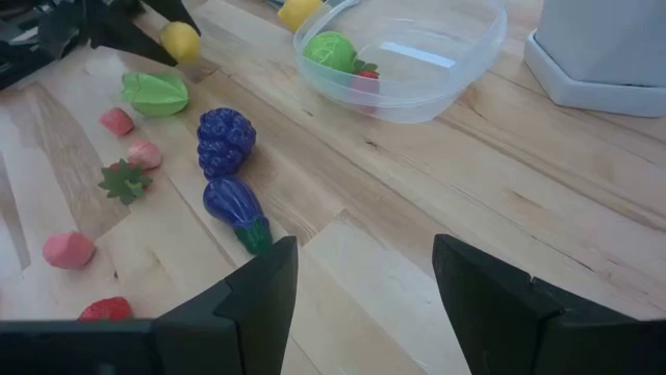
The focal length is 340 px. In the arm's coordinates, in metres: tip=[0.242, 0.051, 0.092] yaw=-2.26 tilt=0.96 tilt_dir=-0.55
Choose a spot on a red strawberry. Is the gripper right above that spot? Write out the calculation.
Red strawberry: at (111, 308)
Spot straight below the gripper: (388, 324)
Gap right in the image ≈ -0.184 m
Gap up in the image ≈ 0.013 m
Image right, in the arm's axes = (cos(yaw), sin(yaw)) = (cos(-2.26), sin(-2.26)) = (-0.636, -0.772)
Image up, in the arm's axes = (-sin(yaw), cos(yaw)) = (0.772, -0.636)
Move = gap right × image right + gap up × image up = -0.184 × (-0.636, -0.772) + 0.013 × (0.772, -0.636) = (0.127, 0.134) m
Target = tip + move = (0.242, 0.051) + (0.127, 0.134) = (0.369, 0.185) m
Distance to move = √(0.127² + 0.134²) = 0.185 m
Lined up (within 0.02 m)? 0.185 ≥ 0.02, so no
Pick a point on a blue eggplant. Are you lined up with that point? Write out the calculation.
Blue eggplant: at (232, 206)
Spot straight below the gripper: (388, 324)
Gap right in the image ≈ -0.105 m
Gap up in the image ≈ 0.080 m
Image right, in the arm's axes = (cos(yaw), sin(yaw)) = (cos(-2.26), sin(-2.26)) = (-0.636, -0.772)
Image up, in the arm's axes = (-sin(yaw), cos(yaw)) = (0.772, -0.636)
Move = gap right × image right + gap up × image up = -0.105 × (-0.636, -0.772) + 0.080 × (0.772, -0.636) = (0.129, 0.030) m
Target = tip + move = (0.242, 0.051) + (0.129, 0.030) = (0.371, 0.081) m
Distance to move = √(0.129² + 0.030²) = 0.132 m
Lined up (within 0.02 m)? 0.132 ≥ 0.02, so no
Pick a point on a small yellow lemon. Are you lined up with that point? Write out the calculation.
Small yellow lemon: at (179, 36)
Spot straight below the gripper: (388, 324)
Gap right in the image ≈ -0.194 m
Gap up in the image ≈ 0.289 m
Image right, in the arm's axes = (cos(yaw), sin(yaw)) = (cos(-2.26), sin(-2.26)) = (-0.636, -0.772)
Image up, in the arm's axes = (-sin(yaw), cos(yaw)) = (0.772, -0.636)
Move = gap right × image right + gap up × image up = -0.194 × (-0.636, -0.772) + 0.289 × (0.772, -0.636) = (0.346, -0.034) m
Target = tip + move = (0.242, 0.051) + (0.346, -0.034) = (0.588, 0.017) m
Distance to move = √(0.346² + (-0.034)²) = 0.348 m
Lined up (within 0.02 m)? 0.348 ≥ 0.02, so no
